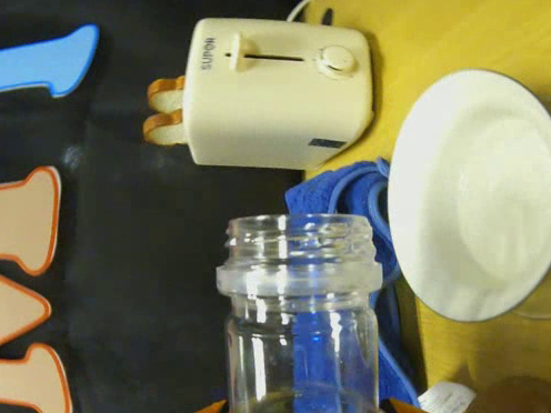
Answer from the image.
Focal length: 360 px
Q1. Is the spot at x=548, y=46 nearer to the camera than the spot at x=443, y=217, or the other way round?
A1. The spot at x=548, y=46.

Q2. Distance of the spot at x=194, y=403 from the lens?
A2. Its depth is about 41.8cm.

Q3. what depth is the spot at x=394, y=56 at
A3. 31.6cm from the camera.

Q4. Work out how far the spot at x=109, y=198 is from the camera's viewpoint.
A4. Estimated at 43.5cm.

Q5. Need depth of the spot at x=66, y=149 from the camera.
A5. I'd estimate 43.4cm.

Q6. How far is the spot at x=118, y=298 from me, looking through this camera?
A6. The camera is 41.6cm from the spot at x=118, y=298.

